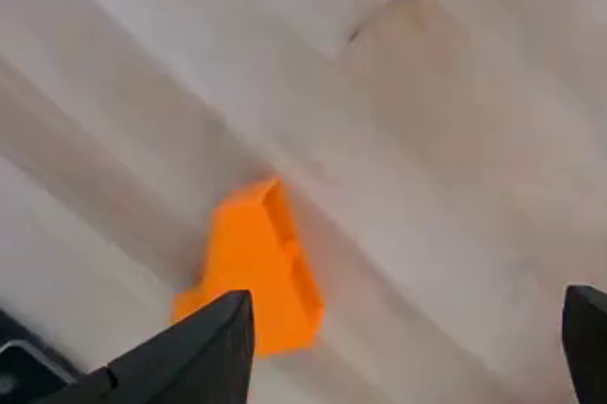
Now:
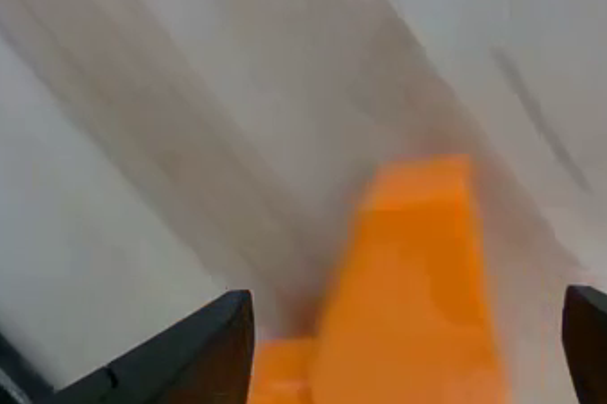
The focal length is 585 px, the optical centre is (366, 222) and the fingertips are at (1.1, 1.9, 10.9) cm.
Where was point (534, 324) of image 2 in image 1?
[322, 258]
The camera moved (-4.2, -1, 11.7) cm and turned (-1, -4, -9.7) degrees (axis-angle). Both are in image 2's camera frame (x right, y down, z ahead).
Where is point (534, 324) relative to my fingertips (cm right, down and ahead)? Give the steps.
In image 1: (322, 258)
Lens distortion: small
With the camera's turn undone = (322, 258) rotated by (1, 4, 9.7) degrees = (358, 243)
Disparity in x = 358 - 534 = -176 px
Pixels from centre = 358 - 366 = -8 px
Depth = (focal length * move right - pixels from centre * move ahead) / disparity = (585 * (-4.2) - (-8) * 11.7) / (-176) = (-2457 - (-93.6)) / (-176) = -2363.4 / (-176) = 13.4 cm
Right of the camera = (x - centre x) * depth / focal length = (534 - 366) * 13.4 / 585 = 3.8 cm
Down from the camera = (y - centre y) * depth / focal length = (324 - 222) * 13.4 / 585 = 2.3 cm
Offset = (right, down, depth) - fingertips = (3.8, 2.3, 13.4) - (1.1, 1.9, 10.9) = (2.7, 0.4, 2.5) cm
Between the fingers? no
